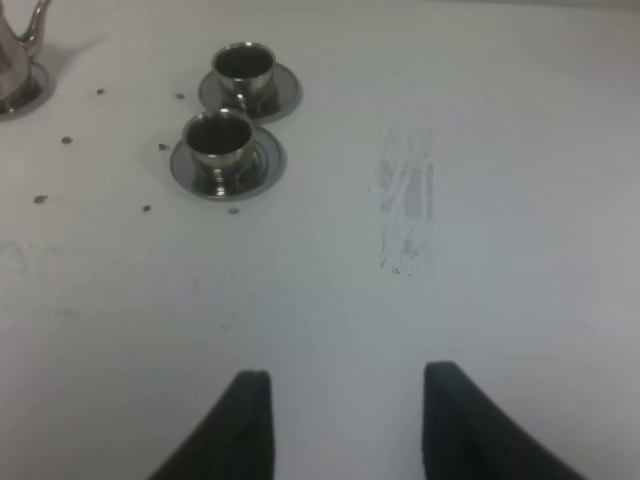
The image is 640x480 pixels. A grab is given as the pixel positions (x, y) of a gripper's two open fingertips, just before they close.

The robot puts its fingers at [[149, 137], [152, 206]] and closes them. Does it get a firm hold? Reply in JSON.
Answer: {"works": false, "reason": "misses"}

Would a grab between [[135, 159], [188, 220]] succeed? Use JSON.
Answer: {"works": false, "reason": "misses"}

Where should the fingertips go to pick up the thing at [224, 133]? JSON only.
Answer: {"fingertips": [[172, 169], [272, 168]]}

